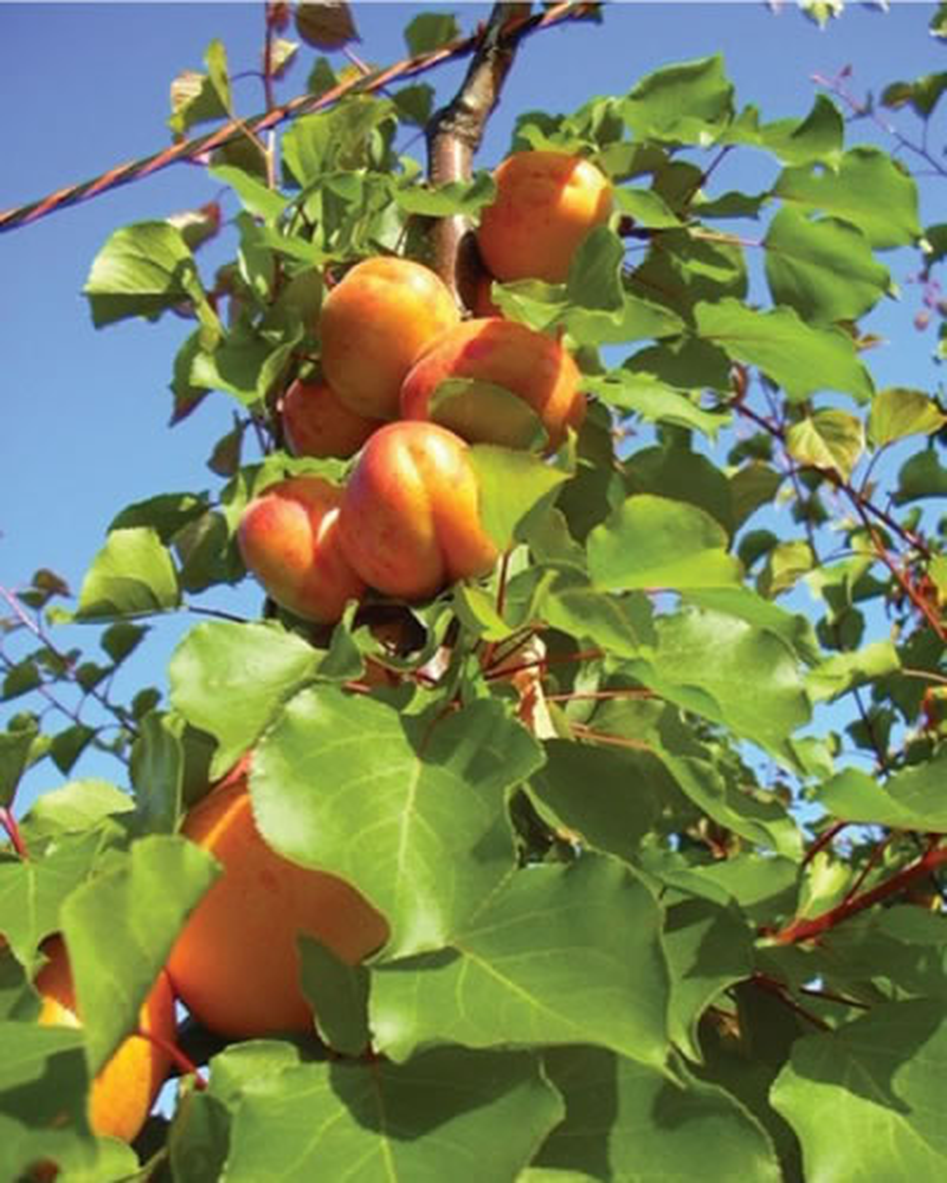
The apricot @ [259, 923] is roughly six centimetres across.
In camera coordinates, the apricot @ [259, 923] has a depth of thirty-nine centimetres.
